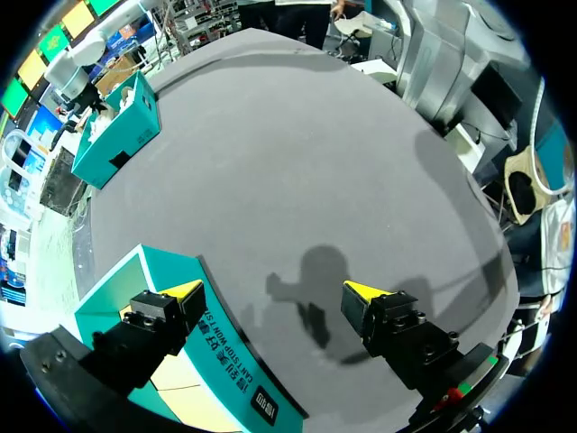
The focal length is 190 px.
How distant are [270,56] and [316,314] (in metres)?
0.75

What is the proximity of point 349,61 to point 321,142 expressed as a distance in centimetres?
92.0

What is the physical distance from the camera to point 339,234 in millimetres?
296

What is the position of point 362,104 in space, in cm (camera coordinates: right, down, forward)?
(19.6, -27.1, 37.6)

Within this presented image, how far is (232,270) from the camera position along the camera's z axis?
29.8cm

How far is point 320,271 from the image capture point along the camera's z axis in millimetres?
282

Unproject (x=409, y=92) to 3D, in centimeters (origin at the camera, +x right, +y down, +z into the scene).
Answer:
(51.9, -50.3, 52.3)

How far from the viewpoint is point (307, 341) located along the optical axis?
0.25m

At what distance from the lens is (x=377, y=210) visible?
0.30 metres

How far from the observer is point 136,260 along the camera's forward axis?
0.563 ft

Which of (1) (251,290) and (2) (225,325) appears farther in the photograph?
(1) (251,290)

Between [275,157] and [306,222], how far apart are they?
0.14 metres

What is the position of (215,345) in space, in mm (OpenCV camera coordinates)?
(-85, 163, 190)

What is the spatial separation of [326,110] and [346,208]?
238 mm

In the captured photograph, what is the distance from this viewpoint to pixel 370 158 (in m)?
0.33

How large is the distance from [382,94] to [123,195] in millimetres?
754

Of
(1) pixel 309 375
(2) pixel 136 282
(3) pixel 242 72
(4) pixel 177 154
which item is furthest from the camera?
(3) pixel 242 72

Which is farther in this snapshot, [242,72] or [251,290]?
[242,72]

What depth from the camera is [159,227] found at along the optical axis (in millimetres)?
338

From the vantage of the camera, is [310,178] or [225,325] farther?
[310,178]

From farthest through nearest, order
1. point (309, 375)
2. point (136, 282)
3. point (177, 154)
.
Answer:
point (177, 154) → point (309, 375) → point (136, 282)

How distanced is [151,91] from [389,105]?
2.668ft

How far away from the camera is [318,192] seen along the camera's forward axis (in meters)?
0.32
